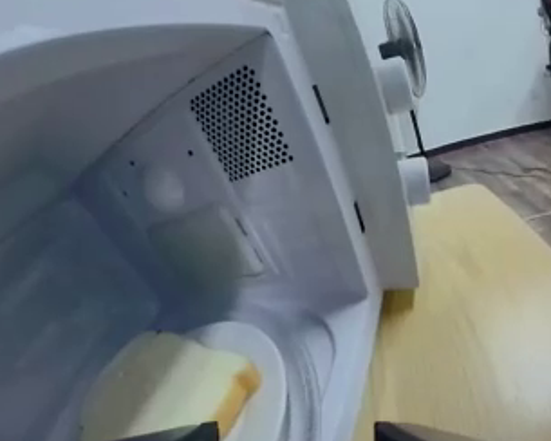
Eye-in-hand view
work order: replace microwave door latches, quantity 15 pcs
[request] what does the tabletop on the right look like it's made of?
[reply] it looks like light-coloured wood.
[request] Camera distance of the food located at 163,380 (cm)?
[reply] 15
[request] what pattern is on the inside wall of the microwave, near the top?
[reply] there's a grid of small dark round holes.
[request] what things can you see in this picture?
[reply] microwave, bread, plate, table, fan
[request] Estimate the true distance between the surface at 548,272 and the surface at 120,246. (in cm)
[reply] 43
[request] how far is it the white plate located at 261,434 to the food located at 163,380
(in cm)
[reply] 7
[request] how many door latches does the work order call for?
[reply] the work order calls for 15 pcs.
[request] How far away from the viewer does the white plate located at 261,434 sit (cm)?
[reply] 11
